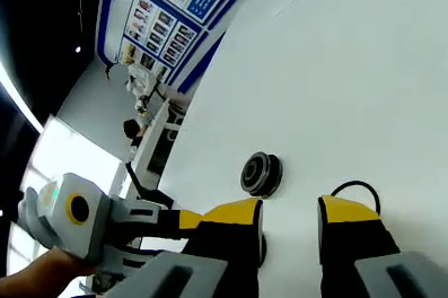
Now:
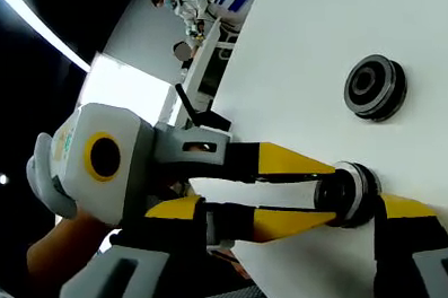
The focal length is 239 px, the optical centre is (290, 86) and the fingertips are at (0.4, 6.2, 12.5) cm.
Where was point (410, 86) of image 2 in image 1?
[284, 172]
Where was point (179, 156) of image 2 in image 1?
[128, 218]
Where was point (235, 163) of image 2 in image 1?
[164, 222]
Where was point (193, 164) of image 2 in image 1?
[137, 223]
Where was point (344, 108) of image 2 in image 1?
[241, 189]
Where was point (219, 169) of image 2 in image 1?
[155, 228]
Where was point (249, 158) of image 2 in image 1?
[174, 220]
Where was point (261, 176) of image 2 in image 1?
[183, 232]
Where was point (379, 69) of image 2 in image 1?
[260, 162]
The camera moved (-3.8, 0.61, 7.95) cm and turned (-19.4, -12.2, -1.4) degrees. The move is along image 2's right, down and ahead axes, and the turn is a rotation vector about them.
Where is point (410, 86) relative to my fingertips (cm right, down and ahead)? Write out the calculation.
Match in image 1: (284, 172)
Lens distortion: too large to triangulate
Depth by eye ≈ 14.0 cm
Right of the camera ≈ 7.7 cm
Down from the camera ≈ 0.0 cm
Offset = (right, down, depth) - fingertips = (7.7, 0.0, 14.0) - (0.4, 6.2, 12.5) = (7.3, -6.2, 1.5) cm
Between the fingers? no
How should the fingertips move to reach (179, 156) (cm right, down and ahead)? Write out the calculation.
Match in image 1: (128, 218)
Lens distortion: too large to triangulate
Depth by eye ≈ 14.2 cm
Right of the camera ≈ -7.3 cm
Down from the camera ≈ 4.6 cm
Offset = (right, down, depth) - fingertips = (-7.3, 4.6, 14.2) - (0.4, 6.2, 12.5) = (-7.7, -1.6, 1.7) cm
Between the fingers? no
